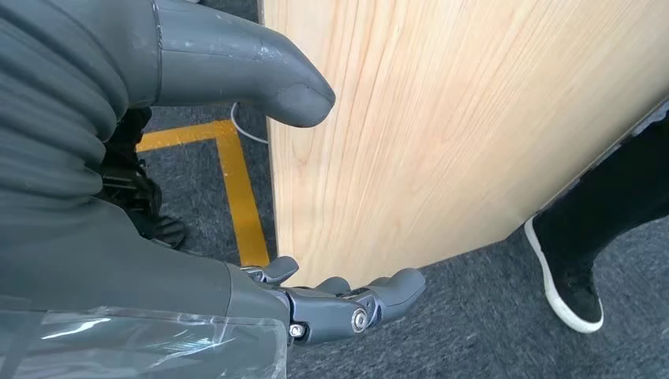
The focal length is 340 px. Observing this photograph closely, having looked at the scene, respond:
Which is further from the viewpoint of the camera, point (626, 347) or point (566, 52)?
point (626, 347)

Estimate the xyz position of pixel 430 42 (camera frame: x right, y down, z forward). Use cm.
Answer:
(7.0, -11.0, 24.6)

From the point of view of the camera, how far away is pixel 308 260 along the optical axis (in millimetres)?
481

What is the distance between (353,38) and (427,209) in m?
0.319

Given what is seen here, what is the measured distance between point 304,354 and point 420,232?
31.5cm

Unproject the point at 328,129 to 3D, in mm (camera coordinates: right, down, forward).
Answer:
(-4, -53, 282)

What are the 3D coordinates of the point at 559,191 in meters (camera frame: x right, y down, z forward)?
(0.437, -0.005, 0.650)

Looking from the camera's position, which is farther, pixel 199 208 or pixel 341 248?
pixel 199 208

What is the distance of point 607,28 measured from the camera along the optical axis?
30.4 centimetres

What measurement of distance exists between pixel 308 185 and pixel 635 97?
44.7 cm

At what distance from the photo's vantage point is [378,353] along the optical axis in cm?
64.3

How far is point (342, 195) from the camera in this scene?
375mm

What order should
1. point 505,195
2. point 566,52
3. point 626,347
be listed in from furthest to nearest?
point 626,347, point 505,195, point 566,52

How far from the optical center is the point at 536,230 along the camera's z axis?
728 millimetres

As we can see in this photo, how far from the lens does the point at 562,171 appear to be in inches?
22.45

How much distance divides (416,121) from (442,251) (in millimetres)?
444

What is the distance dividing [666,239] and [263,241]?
988 millimetres

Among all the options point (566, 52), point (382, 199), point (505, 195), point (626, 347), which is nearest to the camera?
point (566, 52)

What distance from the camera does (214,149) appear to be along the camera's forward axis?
2.692 feet

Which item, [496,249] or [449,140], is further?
[496,249]

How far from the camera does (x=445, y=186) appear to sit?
44.9 centimetres

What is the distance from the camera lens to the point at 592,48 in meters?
0.321

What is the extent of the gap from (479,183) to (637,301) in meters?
0.600
